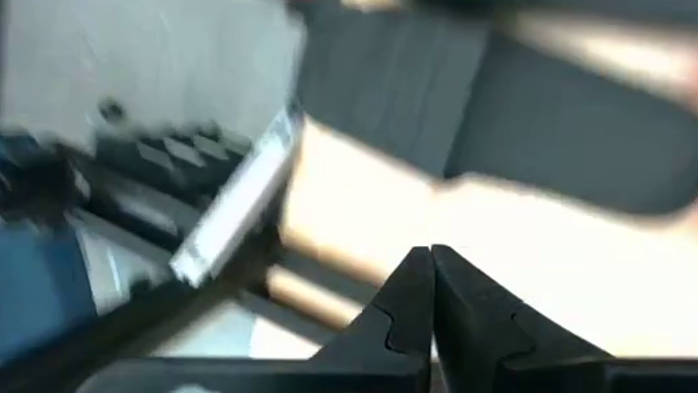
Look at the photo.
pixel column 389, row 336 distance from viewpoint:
6 centimetres
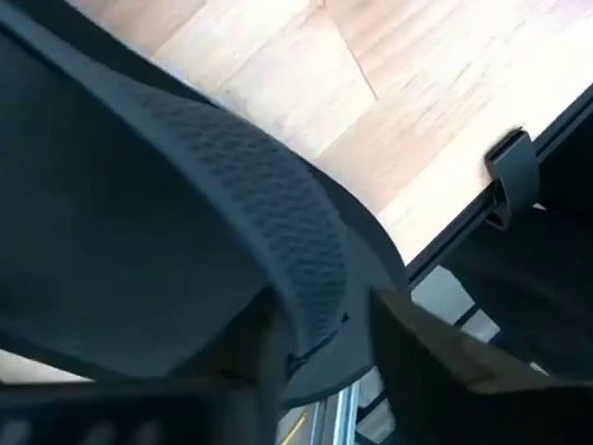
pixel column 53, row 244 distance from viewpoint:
13 centimetres
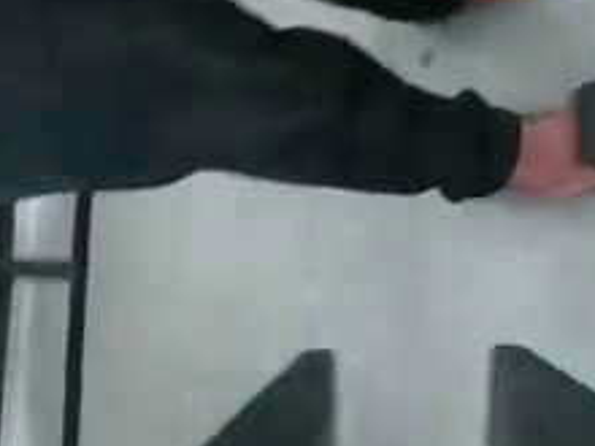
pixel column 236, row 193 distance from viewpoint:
157 centimetres
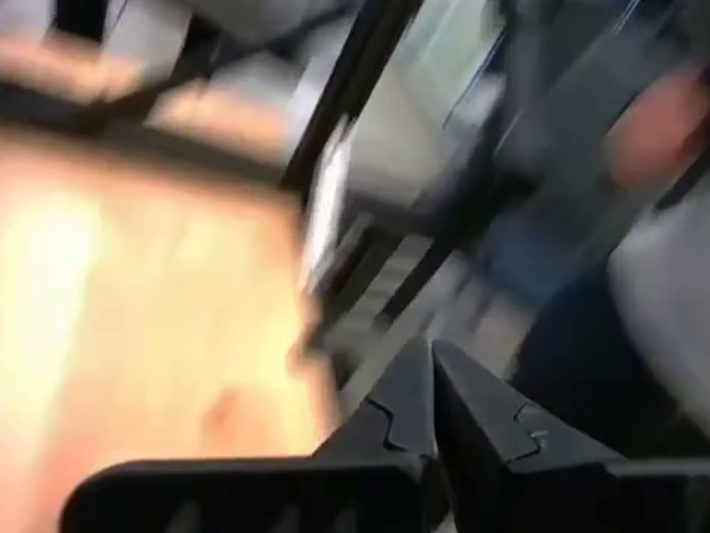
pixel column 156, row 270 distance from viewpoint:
40 centimetres
